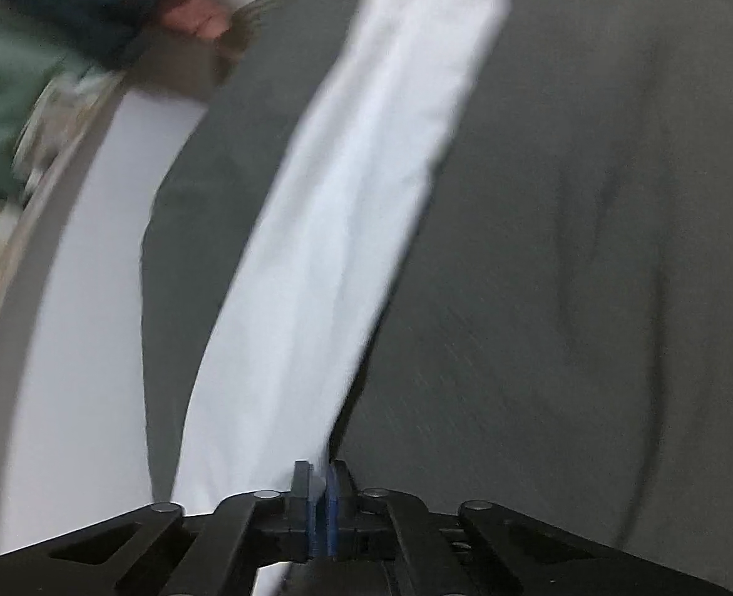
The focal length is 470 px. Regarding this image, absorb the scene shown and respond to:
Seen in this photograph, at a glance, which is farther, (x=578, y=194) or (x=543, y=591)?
(x=578, y=194)

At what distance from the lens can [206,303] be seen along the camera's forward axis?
33.4cm

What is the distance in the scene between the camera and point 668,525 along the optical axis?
10.0 cm

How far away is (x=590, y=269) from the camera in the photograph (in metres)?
0.149

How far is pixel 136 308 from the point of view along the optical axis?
47.1 centimetres

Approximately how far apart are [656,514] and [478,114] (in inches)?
6.97

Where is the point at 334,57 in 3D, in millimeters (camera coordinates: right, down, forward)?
(-20, -190, 339)

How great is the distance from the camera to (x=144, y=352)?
0.407 metres

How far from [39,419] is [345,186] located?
0.980ft

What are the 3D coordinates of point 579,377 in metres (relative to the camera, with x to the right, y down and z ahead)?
(0.068, 0.023, 0.139)

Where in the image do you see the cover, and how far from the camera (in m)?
(601, 238), 0.150 m

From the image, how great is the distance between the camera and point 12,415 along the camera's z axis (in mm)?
289

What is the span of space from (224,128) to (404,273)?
36.7cm

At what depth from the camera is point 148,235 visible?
1.816 ft

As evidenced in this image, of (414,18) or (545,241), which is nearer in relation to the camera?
(545,241)

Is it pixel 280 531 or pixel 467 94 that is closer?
pixel 280 531

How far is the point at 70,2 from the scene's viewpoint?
0.815 m

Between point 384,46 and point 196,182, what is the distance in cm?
26.8
